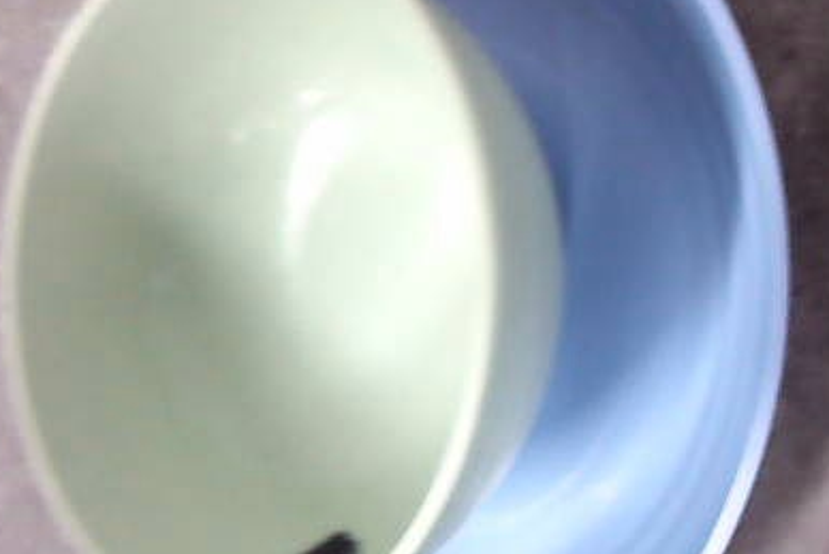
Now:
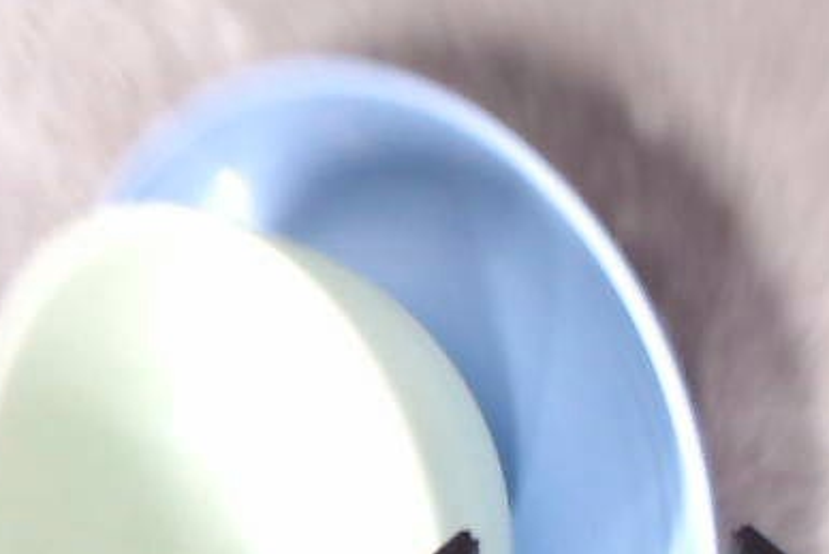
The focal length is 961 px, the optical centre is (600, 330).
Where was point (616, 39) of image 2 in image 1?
out of view
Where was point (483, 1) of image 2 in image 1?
out of view
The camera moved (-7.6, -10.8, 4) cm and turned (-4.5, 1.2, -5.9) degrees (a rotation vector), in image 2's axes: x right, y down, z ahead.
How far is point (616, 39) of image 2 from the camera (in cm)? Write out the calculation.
In image 1: out of view, so can't triangulate
Depth by eye ≈ 19.6 cm
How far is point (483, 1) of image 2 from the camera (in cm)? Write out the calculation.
In image 1: out of view, so can't triangulate
Depth by eye ≈ 21.1 cm
